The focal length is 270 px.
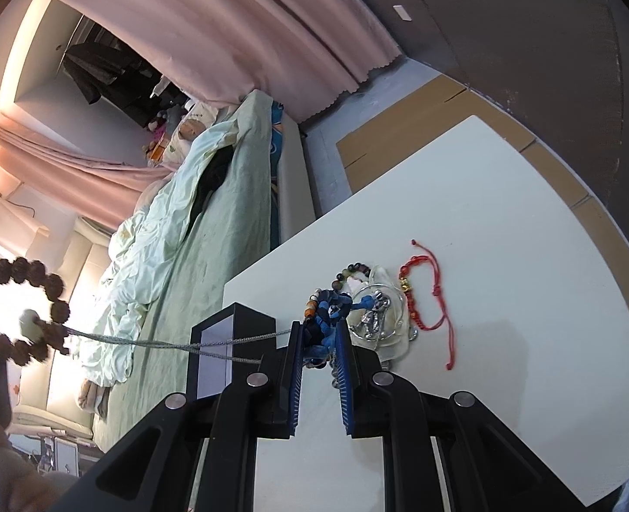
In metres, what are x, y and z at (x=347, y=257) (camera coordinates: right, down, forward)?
(0.034, 0.001, 0.281)

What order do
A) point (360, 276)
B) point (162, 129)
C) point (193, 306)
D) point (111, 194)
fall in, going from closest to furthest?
point (360, 276)
point (193, 306)
point (111, 194)
point (162, 129)

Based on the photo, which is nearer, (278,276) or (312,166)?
(278,276)

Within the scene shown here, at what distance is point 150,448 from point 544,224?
9.96 inches

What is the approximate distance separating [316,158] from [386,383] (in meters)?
1.408

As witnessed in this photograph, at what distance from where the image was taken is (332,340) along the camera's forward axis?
11.6cm

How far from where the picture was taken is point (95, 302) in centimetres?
110.5

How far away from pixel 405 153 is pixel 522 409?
983 mm

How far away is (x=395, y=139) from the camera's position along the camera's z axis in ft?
3.307

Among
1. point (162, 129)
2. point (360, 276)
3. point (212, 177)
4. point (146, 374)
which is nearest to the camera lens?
point (360, 276)

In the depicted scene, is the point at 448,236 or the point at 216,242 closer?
the point at 448,236

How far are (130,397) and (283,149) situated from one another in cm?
110.5

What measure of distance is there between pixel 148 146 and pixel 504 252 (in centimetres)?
268.2

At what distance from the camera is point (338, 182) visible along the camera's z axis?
1.147 meters

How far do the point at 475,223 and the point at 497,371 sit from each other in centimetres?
12.1

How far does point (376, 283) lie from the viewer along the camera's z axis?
0.240m

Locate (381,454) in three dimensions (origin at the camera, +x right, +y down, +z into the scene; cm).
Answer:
(5.1, 15.4, 16.1)

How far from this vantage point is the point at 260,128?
38.82 inches

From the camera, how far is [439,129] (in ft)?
2.831

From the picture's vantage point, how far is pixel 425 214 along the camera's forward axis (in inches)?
9.25

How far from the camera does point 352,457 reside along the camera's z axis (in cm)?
17.4

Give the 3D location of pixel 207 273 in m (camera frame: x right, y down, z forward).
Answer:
(-0.226, 0.036, 0.533)

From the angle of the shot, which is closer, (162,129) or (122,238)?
(122,238)
